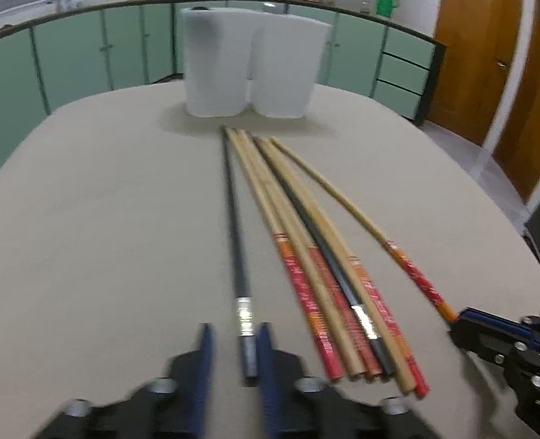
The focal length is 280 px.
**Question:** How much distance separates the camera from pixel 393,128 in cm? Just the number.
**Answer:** 36.4

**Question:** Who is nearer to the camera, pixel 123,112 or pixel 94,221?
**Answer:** pixel 94,221

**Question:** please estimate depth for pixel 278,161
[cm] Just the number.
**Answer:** 23.1

